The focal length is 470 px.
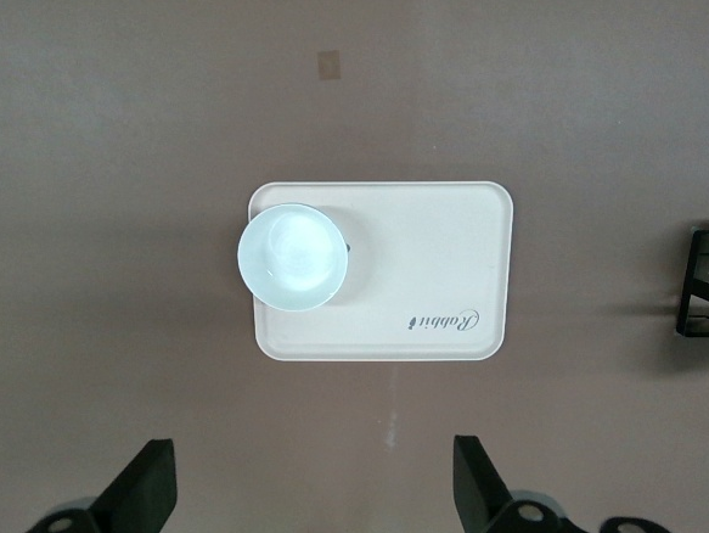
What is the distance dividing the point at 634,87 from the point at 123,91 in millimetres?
569

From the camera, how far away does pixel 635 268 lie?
569 mm

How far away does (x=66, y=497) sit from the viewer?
0.644 meters

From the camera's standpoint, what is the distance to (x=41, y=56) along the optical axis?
0.516 m

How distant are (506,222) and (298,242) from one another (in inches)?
9.61

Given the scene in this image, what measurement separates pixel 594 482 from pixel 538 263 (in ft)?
1.047

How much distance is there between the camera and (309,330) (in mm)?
585

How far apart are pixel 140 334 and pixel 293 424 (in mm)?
228

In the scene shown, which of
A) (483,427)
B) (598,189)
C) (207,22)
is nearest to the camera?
(207,22)

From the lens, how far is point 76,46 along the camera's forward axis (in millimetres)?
513

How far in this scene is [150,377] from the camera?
0.603m

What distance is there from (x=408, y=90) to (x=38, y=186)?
1.464 ft

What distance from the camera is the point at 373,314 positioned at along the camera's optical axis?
0.581m

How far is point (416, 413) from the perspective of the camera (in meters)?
0.613

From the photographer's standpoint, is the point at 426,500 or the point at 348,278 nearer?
the point at 348,278

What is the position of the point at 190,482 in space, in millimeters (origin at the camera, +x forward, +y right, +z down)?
(638, -225, 296)

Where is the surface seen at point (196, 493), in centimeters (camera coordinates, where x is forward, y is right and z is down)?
(64.2, -21.8, 31.3)

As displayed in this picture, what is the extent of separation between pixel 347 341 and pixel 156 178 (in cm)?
30.0

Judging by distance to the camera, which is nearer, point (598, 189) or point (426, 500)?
point (598, 189)

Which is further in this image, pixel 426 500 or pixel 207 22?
pixel 426 500

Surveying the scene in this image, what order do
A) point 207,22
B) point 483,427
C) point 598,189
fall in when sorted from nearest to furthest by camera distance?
point 207,22
point 598,189
point 483,427

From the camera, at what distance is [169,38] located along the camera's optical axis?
1.678 feet

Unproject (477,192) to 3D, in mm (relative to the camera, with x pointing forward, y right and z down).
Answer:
(547, 142, -85)
